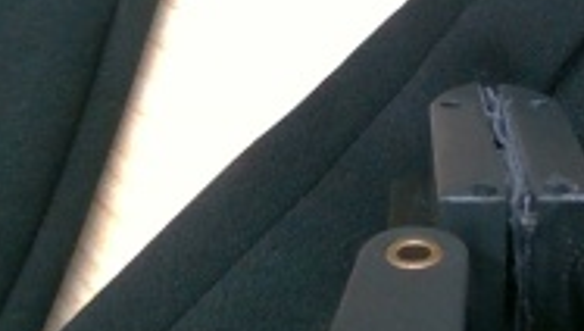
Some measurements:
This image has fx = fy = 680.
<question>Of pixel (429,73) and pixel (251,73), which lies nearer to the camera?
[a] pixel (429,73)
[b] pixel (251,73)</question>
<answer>a</answer>
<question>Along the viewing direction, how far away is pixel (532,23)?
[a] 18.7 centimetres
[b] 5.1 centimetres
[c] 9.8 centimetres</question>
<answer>c</answer>
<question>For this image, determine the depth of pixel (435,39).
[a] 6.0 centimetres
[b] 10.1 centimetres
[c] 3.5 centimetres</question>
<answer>b</answer>
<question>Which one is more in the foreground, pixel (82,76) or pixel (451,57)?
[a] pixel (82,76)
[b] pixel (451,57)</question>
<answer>b</answer>
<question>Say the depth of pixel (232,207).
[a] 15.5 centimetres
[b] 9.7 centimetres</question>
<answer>b</answer>
